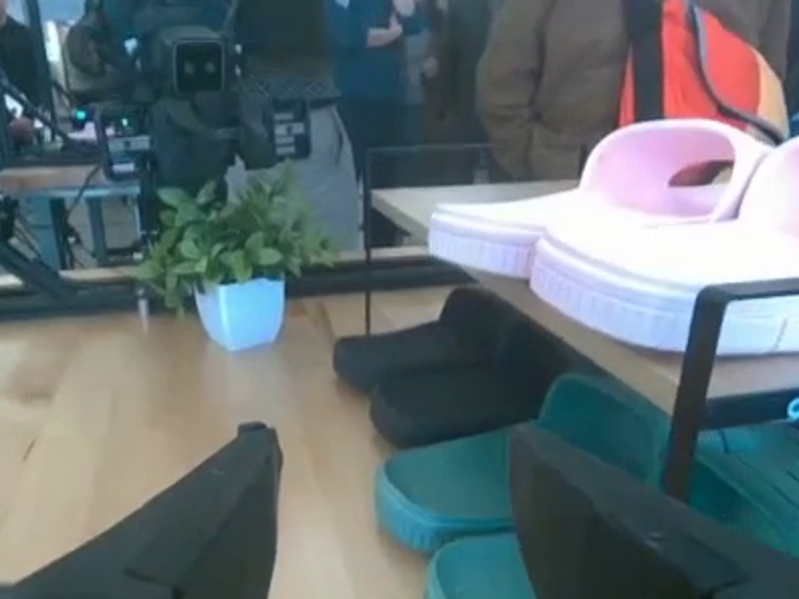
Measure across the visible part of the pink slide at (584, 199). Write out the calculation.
True span ≈ 16.2 cm
Edges: (430, 244), (768, 146)
Span in the image = √((768 − 430)² + (244 − 146)²) = 352 px
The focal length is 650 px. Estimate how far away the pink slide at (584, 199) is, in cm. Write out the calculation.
Depth = focal length × true span / span in the image = 650 × 16.2 / 352 = 29.9 cm
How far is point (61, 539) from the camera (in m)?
0.366
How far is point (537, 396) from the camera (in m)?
0.453
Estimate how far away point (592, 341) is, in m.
0.244
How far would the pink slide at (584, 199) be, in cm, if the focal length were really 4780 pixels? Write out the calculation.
Depth = focal length × true span / span in the image = 4780 × 16.2 / 352 = 220.0 cm
